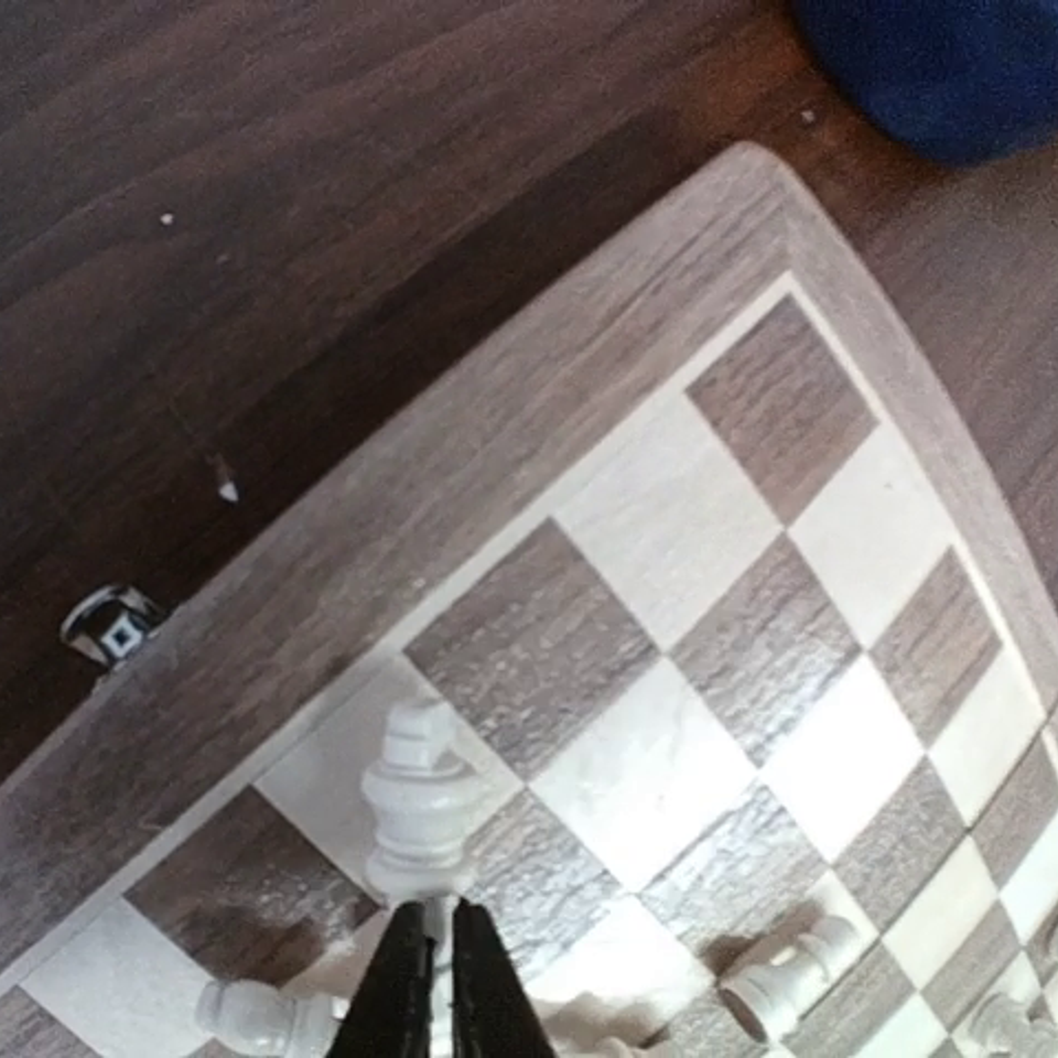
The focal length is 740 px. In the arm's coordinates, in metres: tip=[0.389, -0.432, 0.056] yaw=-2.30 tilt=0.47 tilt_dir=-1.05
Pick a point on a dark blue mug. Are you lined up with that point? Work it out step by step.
Dark blue mug: at (962, 78)
Where the gripper would land: (445, 935)
Error right in the picture: about 0.116 m
Error up in the picture: about 0.157 m
Picture right, in the arm's axes = (cos(yaw), sin(yaw)) = (cos(-2.30), sin(-2.30)) = (-0.666, -0.746)
Picture up, in the arm's axes = (-sin(yaw), cos(yaw)) = (0.746, -0.666)
Move = error right * picture right + error up * picture up = 0.116 * (-0.666, -0.746) + 0.157 * (0.746, -0.666) = (0.040, -0.191) m
New position = tip + move = (0.389, -0.432) + (0.040, -0.191) = (0.429, -0.623) m
Length of the move = sqrt(0.040^2 + (-0.191)^2) = 0.195 m
Lined up (within 0.02 m)? 0.195 >= 0.02, so no
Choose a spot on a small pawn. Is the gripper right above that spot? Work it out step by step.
Small pawn: at (772, 992)
Where the gripper would land: (445, 935)
Error right in the picture: about 0.060 m
Error up in the picture: about -0.025 m
Picture right, in the arm's axes = (cos(yaw), sin(yaw)) = (cos(-2.30), sin(-2.30)) = (-0.666, -0.746)
Picture up, in the arm's axes = (-sin(yaw), cos(yaw)) = (0.746, -0.666)
Move = error right * picture right + error up * picture up = 0.060 * (-0.666, -0.746) + (-0.025) * (0.746, -0.666) = (-0.059, -0.028) m
New position = tip + move = (0.389, -0.432) + (-0.059, -0.028) = (0.330, -0.460) m
Length of the move = sqrt((-0.059)^2 + (-0.028)^2) = 0.065 m
Lined up (within 0.02 m)? 0.065 >= 0.02, so no
